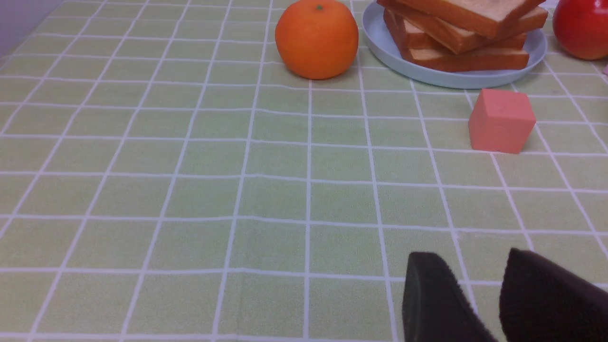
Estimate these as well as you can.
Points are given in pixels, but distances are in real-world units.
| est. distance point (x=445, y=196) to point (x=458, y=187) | 0.014 m |
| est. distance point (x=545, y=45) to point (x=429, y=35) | 0.122 m |
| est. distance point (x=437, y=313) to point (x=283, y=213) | 0.209 m |
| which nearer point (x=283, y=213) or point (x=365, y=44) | Point (x=283, y=213) |
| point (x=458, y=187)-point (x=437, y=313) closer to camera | Point (x=437, y=313) |
